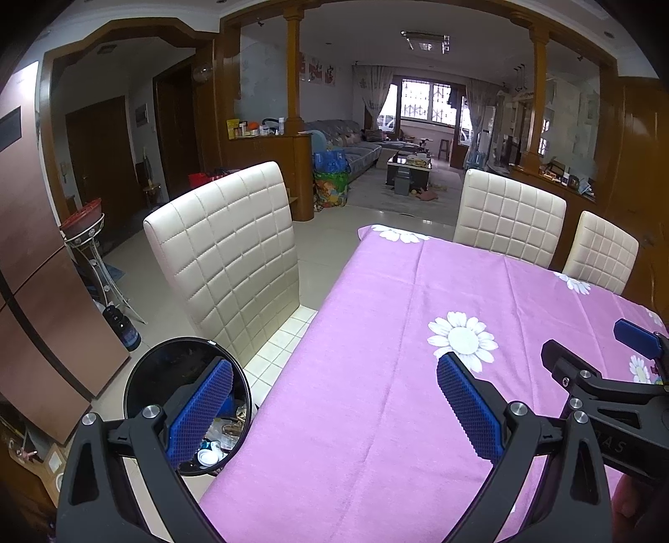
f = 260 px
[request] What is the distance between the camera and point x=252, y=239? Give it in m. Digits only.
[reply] 0.60
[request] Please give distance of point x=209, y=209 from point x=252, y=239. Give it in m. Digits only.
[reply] 0.15
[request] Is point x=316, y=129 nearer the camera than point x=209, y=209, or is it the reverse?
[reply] point x=209, y=209
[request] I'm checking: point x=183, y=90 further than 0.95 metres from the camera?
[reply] Yes
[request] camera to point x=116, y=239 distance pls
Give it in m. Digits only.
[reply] 2.35
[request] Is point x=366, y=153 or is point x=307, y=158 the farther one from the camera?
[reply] point x=366, y=153
